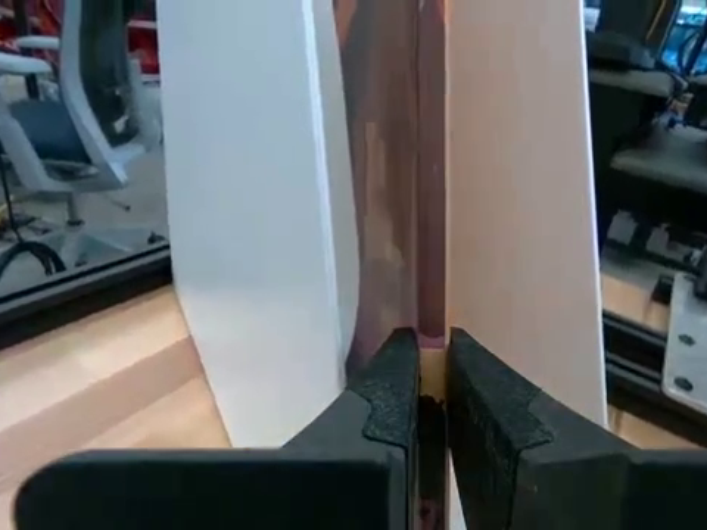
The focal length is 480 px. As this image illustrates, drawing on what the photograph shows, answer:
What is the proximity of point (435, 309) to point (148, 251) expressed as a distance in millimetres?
261

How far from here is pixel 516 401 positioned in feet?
0.226

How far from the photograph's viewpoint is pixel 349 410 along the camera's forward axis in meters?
0.068

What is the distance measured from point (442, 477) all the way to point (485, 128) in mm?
86

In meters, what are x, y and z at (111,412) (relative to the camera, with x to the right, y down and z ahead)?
(-0.102, 0.063, 0.208)

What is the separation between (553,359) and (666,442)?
15.7 cm

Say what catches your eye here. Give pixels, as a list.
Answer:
- tan panel (517, 192)
- thin brownish book (407, 175)

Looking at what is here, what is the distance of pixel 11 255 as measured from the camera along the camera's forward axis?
130.8 cm

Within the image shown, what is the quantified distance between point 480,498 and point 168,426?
169mm

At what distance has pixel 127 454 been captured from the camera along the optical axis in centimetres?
3.6

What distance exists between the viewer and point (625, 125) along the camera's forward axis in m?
0.519

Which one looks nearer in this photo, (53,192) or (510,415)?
(510,415)

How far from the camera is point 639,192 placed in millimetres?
526

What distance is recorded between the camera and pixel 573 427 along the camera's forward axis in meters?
0.060

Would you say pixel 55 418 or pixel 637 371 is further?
pixel 637 371

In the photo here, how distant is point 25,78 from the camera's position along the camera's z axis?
4.378ft

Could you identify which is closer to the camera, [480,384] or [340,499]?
[340,499]

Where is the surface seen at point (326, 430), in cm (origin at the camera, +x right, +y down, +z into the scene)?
(-0.3, 2.2, 6.2)
